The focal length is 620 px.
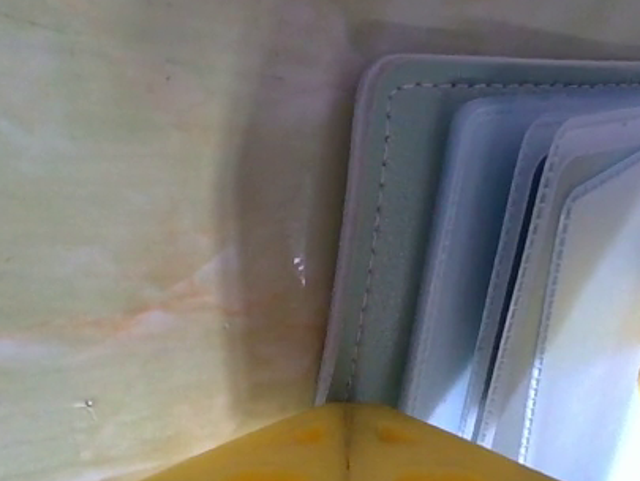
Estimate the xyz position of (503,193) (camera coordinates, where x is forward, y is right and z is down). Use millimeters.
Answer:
(89, 27, -7)

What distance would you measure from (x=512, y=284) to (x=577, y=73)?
3.4cm

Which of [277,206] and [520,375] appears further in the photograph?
[520,375]

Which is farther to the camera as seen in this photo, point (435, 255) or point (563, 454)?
point (563, 454)

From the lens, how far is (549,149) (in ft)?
0.287

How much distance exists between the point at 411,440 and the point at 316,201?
0.106 ft

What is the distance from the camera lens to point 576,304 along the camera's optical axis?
10.6 cm

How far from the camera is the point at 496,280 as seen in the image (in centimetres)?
9.6

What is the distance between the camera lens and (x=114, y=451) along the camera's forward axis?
0.081 metres

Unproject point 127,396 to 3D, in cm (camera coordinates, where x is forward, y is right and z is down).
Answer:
(7.9, -2.4, 1.9)

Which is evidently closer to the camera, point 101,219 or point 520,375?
point 101,219

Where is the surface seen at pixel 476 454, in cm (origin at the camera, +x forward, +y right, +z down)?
(7.4, 1.9, 2.5)

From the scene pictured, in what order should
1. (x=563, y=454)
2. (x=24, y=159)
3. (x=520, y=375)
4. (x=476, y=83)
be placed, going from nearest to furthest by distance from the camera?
(x=24, y=159) < (x=476, y=83) < (x=520, y=375) < (x=563, y=454)

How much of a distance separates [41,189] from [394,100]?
0.139ft

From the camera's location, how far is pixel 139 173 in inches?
2.66

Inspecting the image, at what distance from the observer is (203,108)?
0.068 meters

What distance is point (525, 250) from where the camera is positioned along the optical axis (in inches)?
3.73

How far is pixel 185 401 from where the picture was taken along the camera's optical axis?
0.084 m

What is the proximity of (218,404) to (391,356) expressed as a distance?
2.6 centimetres

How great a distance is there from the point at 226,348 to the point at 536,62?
59 mm

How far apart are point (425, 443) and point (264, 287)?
0.092 feet

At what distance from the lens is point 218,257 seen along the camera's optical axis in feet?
0.252

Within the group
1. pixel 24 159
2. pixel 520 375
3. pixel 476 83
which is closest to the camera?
pixel 24 159
